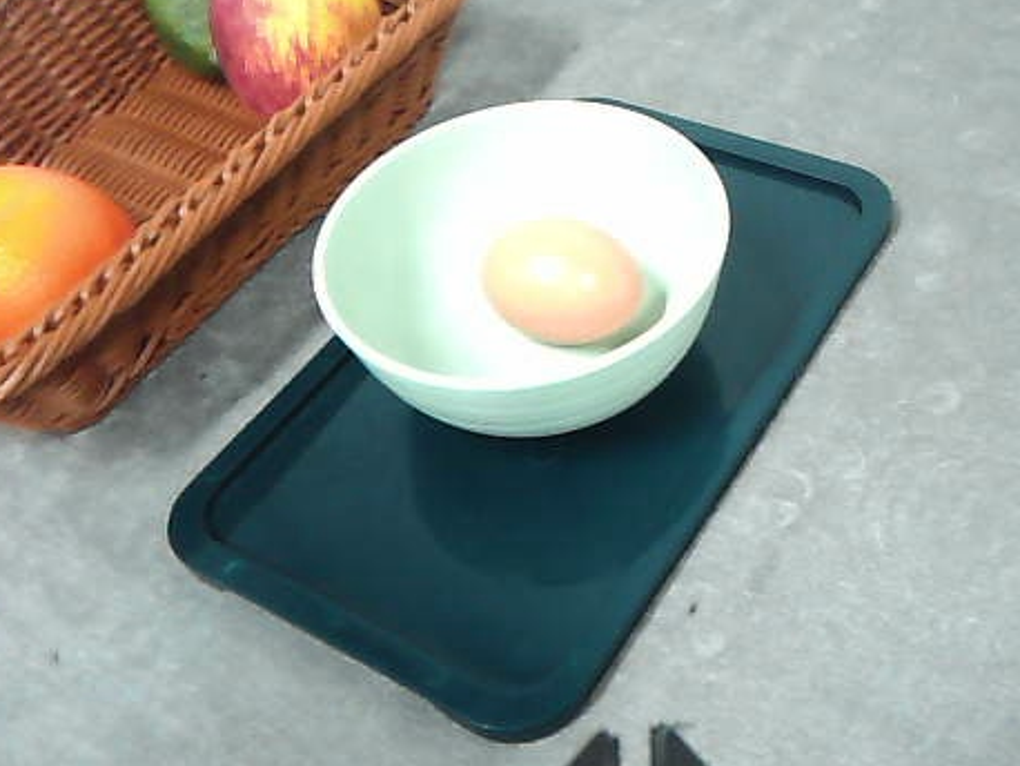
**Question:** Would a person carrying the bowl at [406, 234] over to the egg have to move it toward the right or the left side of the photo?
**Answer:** right

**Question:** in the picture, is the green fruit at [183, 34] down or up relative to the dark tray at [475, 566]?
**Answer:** up

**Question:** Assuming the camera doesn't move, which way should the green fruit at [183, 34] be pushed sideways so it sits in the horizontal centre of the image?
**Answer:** right

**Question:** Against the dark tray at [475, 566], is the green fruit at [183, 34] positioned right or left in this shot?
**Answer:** left

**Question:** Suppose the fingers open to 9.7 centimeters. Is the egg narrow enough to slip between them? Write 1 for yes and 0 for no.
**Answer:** 1

